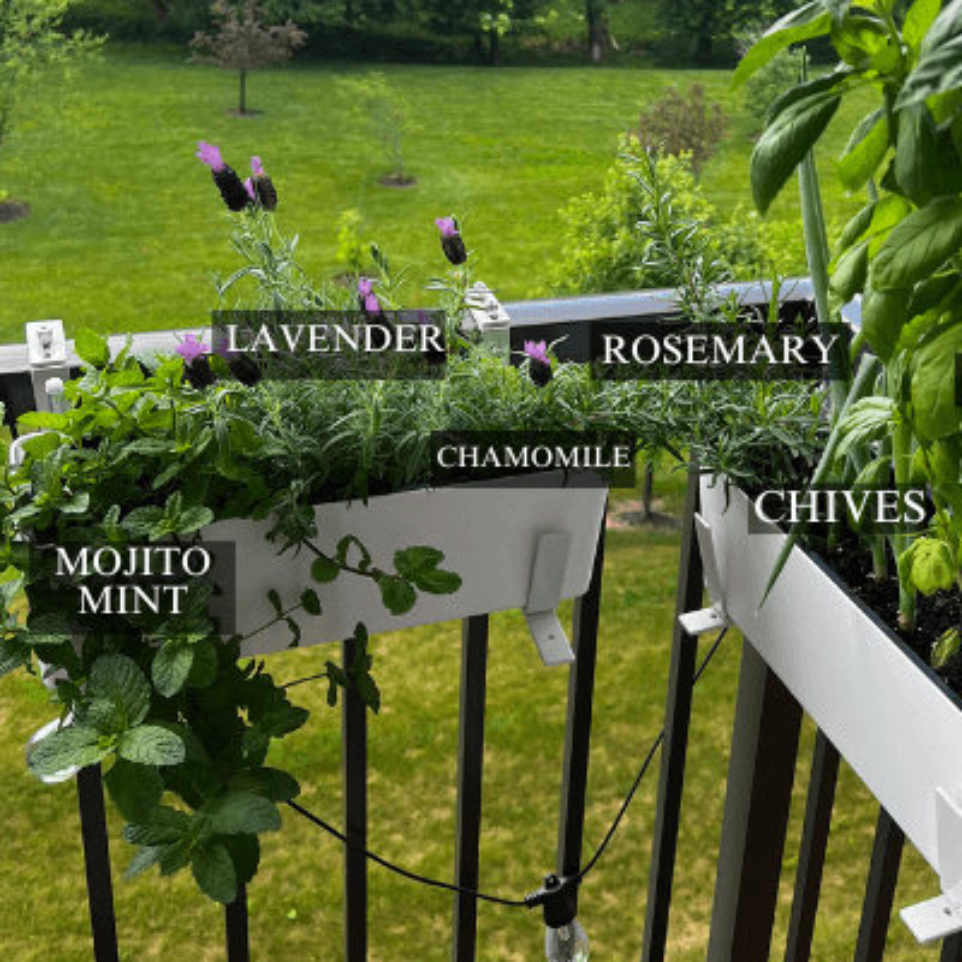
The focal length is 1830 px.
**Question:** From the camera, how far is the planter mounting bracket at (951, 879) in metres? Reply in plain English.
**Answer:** The planter mounting bracket at (951, 879) sits 1.45 m from the camera.

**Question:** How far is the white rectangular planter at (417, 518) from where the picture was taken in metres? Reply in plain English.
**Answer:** Measured from the camera, the white rectangular planter at (417, 518) is 1.57 m away.

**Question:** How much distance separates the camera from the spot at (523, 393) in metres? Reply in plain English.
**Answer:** By my estimate, the spot at (523, 393) is 1.59 m from the camera.

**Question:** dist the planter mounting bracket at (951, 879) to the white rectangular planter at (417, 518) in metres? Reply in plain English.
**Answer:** Taking depth into account, the planter mounting bracket at (951, 879) and the white rectangular planter at (417, 518) are 0.53 m apart.

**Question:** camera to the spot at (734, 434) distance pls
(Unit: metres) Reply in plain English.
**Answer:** In camera coordinates, the spot at (734, 434) has a depth of 1.60 m.

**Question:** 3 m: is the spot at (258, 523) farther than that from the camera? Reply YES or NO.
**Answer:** NO

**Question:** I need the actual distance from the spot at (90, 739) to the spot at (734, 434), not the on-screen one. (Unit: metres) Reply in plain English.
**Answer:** The distance of the spot at (90, 739) from the spot at (734, 434) is about 0.59 m.

